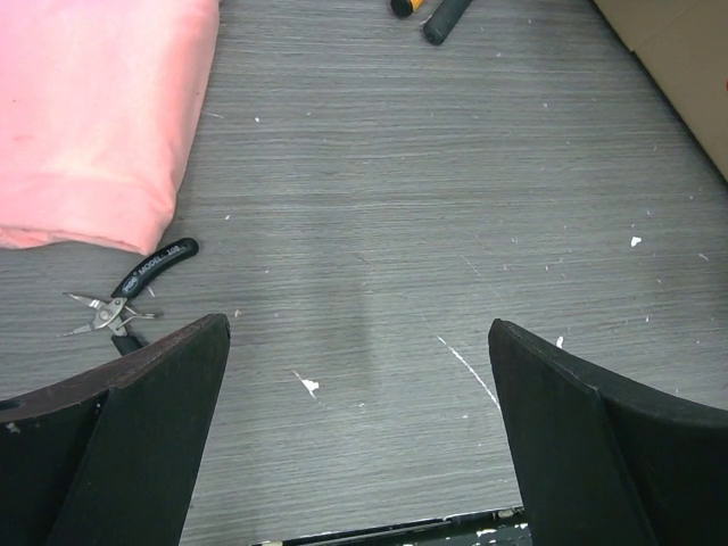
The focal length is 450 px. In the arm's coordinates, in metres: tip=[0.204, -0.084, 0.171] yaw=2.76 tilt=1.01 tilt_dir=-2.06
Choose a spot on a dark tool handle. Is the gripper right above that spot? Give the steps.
Dark tool handle: pixel (185, 247)
Where the gripper would land: (318, 326)
Error right in the picture: about -0.088 m
Error up in the picture: about 0.049 m
Picture right, in the arm's axes = (cos(yaw), sin(yaw)) = (cos(2.76), sin(2.76)) = (-0.928, 0.372)
Picture up, in the arm's axes = (-sin(yaw), cos(yaw)) = (-0.372, -0.928)
Move = error right * picture right + error up * picture up = -0.088 * (-0.928, 0.372) + 0.049 * (-0.372, -0.928) = (0.063, -0.078) m
New position = tip + move = (0.204, -0.084) + (0.063, -0.078) = (0.267, -0.162) m
Length of the move = sqrt(0.063^2 + (-0.078)^2) = 0.100 m
Lined up (within 0.02 m)? 0.100 >= 0.02, so no
